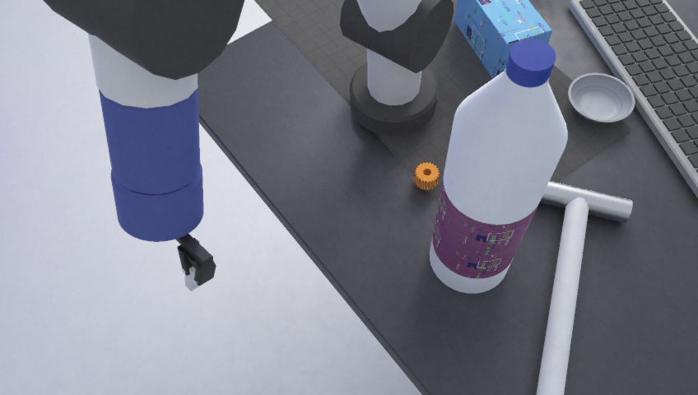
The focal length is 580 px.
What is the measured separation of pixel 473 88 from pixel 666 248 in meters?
0.306

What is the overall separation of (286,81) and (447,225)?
0.364 metres

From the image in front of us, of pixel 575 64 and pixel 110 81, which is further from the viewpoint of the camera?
pixel 575 64

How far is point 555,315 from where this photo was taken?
0.593 m

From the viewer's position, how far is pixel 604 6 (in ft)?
2.735

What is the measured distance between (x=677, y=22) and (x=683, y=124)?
0.603ft

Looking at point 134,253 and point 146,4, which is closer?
point 146,4

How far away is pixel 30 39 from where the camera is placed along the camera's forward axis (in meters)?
1.917

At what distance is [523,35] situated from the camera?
0.729 metres

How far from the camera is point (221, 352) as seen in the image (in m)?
1.350

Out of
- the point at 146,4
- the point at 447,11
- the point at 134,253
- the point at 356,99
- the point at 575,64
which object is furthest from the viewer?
the point at 134,253

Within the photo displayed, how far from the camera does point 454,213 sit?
0.519 meters

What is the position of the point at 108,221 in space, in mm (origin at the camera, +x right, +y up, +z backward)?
(-636, -64, -1544)

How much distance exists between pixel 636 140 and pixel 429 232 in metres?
0.295

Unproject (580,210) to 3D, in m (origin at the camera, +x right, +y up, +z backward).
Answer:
(0.258, -0.014, -0.652)

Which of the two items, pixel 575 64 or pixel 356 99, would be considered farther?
pixel 575 64

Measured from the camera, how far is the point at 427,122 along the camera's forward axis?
2.458ft

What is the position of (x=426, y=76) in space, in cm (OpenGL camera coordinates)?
(10.0, 15.6, -75.2)

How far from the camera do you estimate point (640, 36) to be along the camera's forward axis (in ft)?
2.624

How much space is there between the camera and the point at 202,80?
811mm

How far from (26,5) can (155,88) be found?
199.7 cm

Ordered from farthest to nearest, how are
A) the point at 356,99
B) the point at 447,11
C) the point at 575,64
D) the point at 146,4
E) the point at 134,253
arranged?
1. the point at 134,253
2. the point at 575,64
3. the point at 356,99
4. the point at 447,11
5. the point at 146,4

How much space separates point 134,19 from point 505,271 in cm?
44.8
